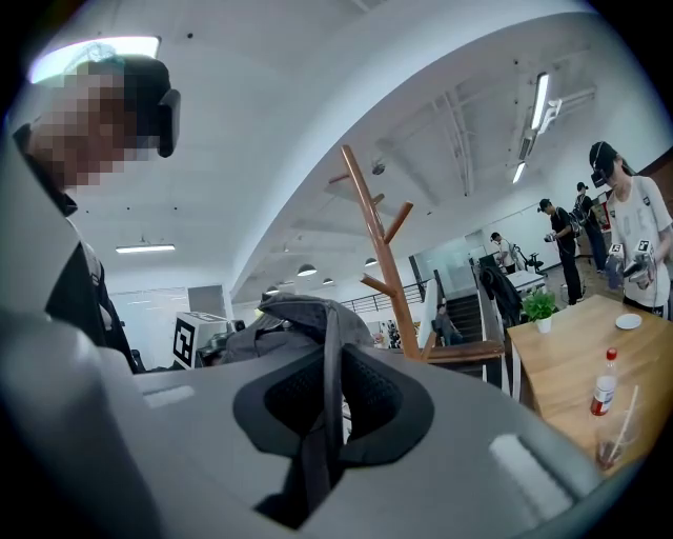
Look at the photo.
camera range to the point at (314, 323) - 12 centimeters
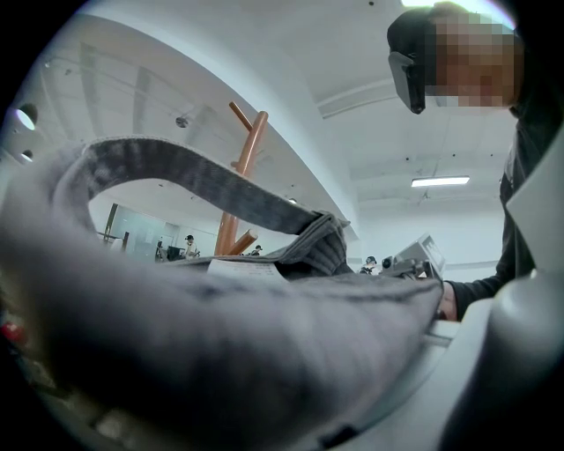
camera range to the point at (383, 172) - 207 centimeters
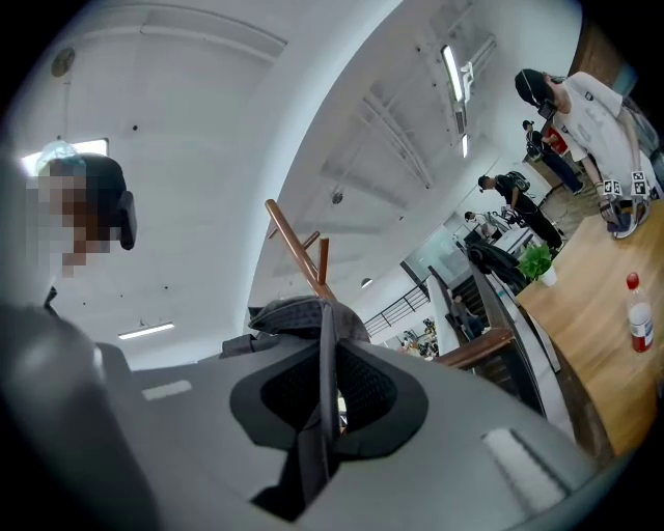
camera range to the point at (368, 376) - 8 centimeters
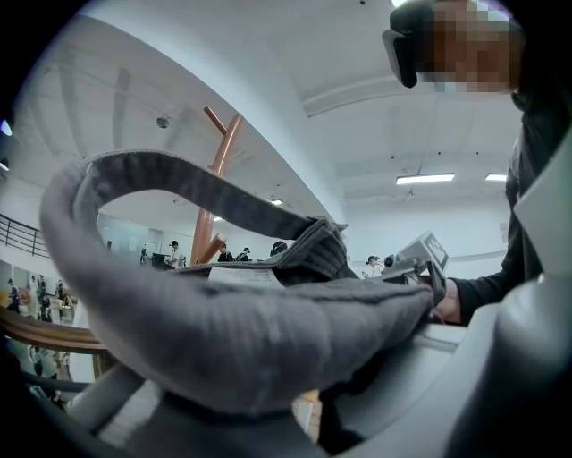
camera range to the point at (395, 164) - 201 centimeters
